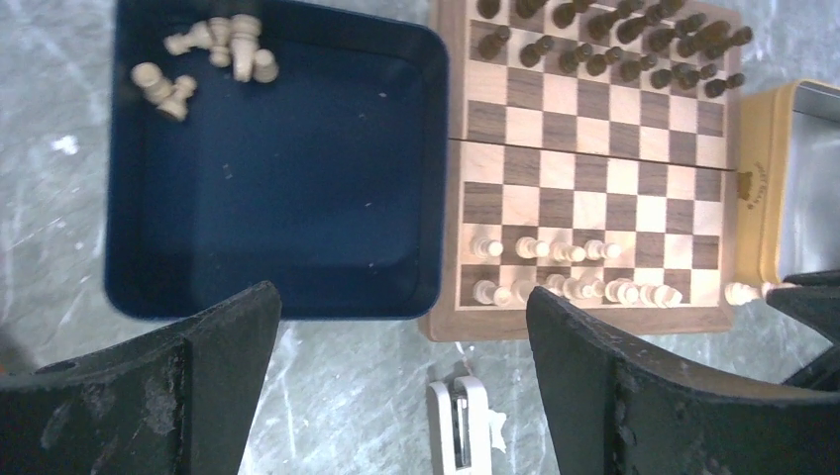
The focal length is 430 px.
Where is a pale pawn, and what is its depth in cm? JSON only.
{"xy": [491, 294], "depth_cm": 28.6}
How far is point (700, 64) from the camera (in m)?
0.37
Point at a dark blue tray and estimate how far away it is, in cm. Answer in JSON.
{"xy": [281, 190], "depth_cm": 29.3}
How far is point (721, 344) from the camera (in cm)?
41.1
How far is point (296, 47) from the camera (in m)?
0.29
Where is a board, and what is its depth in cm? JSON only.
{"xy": [544, 187], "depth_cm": 32.5}
